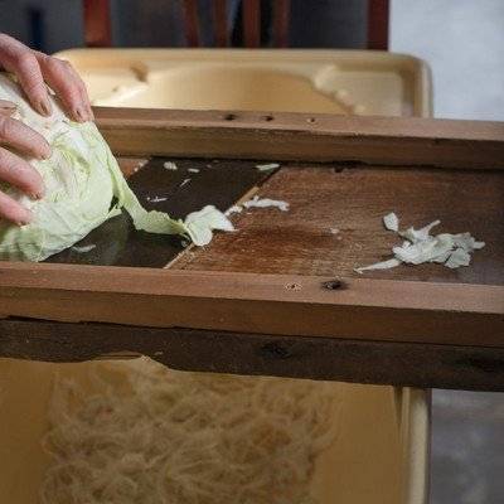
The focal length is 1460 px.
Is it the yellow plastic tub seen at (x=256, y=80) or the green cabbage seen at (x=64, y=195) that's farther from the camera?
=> The yellow plastic tub
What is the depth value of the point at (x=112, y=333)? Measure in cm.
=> About 128.5 cm
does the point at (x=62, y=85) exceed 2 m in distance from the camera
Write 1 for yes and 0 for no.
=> 0
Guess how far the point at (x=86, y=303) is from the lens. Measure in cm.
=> About 126.7 cm
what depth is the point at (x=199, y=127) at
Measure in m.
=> About 1.468 m
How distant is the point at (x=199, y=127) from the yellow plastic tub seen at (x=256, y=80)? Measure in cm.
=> About 32.0 cm
